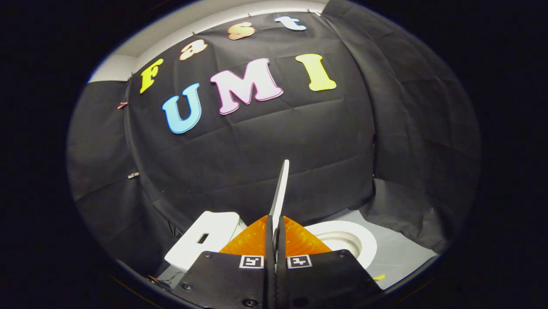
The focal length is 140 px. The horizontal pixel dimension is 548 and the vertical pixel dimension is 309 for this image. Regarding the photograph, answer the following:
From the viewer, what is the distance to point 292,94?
67.2 cm

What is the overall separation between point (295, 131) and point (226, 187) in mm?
533

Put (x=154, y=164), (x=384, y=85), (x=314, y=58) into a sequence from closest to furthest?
1. (x=384, y=85)
2. (x=314, y=58)
3. (x=154, y=164)

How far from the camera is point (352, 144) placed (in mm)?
719

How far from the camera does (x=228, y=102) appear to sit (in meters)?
0.696

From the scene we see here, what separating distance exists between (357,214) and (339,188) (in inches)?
15.67

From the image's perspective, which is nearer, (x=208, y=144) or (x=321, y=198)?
(x=208, y=144)

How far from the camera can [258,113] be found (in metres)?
0.696

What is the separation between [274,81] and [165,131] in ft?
2.543

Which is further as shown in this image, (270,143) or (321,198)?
(321,198)

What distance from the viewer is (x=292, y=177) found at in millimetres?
763

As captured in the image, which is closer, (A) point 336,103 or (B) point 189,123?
(A) point 336,103

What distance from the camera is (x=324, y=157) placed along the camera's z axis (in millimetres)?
737

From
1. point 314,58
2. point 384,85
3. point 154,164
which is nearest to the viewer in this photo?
point 384,85

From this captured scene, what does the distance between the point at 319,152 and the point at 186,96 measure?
0.888m

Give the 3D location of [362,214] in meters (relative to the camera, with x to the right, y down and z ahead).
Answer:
(0.706, 0.543, 0.891)

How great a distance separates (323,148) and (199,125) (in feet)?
2.308

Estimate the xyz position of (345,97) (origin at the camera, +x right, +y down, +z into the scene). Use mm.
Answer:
(389, -362, 661)

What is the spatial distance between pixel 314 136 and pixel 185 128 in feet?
2.428

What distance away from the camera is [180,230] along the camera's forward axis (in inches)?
35.56

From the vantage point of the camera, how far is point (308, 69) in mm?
649

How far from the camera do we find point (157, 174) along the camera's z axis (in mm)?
813

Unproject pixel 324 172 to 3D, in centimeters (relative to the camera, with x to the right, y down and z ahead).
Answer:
(28.3, 11.4, 75.9)
